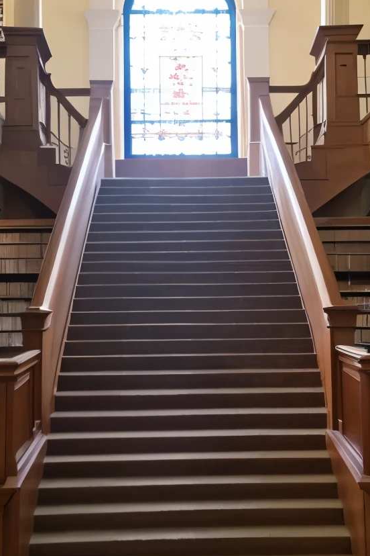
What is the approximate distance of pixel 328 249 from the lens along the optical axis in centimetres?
771

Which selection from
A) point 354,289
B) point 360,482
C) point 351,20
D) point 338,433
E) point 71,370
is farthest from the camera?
point 351,20

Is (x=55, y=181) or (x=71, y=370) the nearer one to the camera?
(x=71, y=370)

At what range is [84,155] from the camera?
6973 mm

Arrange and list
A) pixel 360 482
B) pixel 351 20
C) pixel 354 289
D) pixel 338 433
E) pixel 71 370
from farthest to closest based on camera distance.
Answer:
1. pixel 351 20
2. pixel 354 289
3. pixel 71 370
4. pixel 338 433
5. pixel 360 482

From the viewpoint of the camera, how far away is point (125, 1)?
10675mm

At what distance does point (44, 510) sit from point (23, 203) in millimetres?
5104

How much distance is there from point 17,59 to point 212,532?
5344mm

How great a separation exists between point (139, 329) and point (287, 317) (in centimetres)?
109

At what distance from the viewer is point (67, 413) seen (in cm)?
489

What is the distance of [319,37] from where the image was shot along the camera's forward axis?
8.08 m

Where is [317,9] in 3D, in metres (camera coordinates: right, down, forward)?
(1.75, -3.55, 10.20)

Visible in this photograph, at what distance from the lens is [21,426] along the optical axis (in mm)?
4095

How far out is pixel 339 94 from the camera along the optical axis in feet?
25.8

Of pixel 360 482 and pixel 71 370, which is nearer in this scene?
pixel 360 482

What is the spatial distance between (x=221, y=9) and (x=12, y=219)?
14.7 feet

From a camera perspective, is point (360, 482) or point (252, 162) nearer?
point (360, 482)

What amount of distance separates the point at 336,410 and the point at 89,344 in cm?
184

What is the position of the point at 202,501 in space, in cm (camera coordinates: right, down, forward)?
(9, 119, 431)

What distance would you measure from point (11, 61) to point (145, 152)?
3.16 m

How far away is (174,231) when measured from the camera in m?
7.02

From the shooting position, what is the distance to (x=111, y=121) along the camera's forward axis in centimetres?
883

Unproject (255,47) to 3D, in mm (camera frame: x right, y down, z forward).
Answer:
(934, -3041, 10216)
